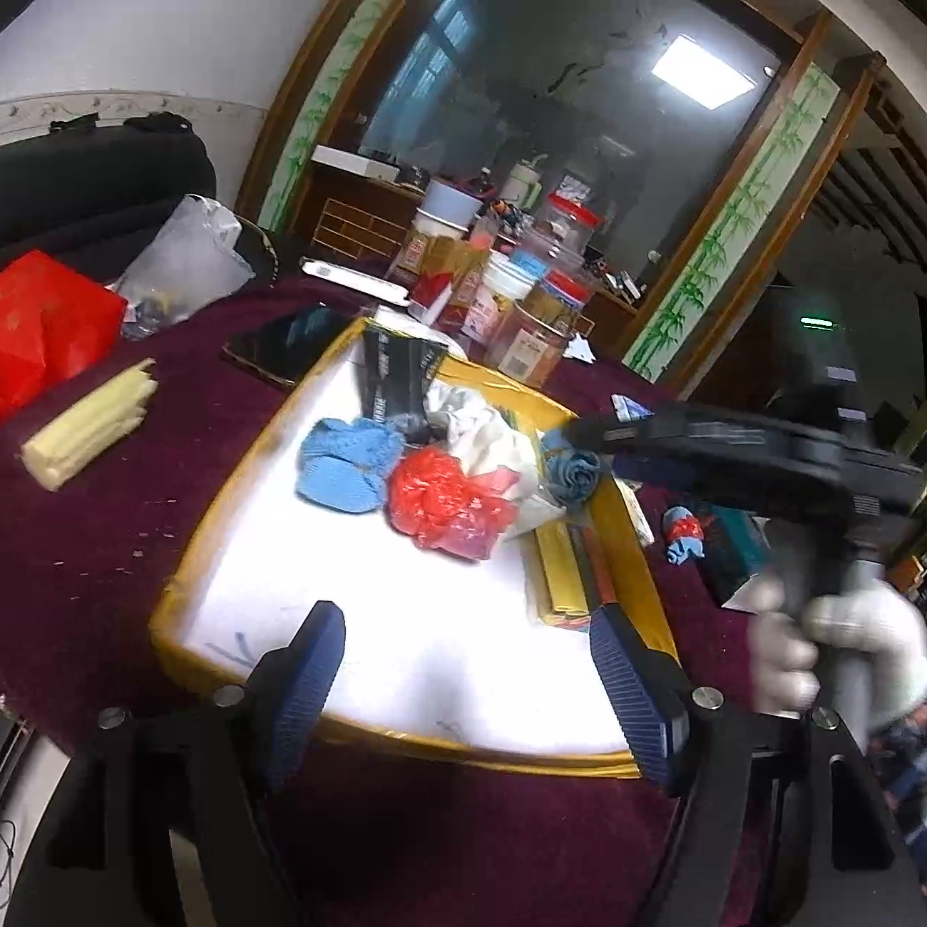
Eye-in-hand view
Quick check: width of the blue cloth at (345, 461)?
2.0 inches
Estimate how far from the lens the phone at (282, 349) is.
12.4 inches
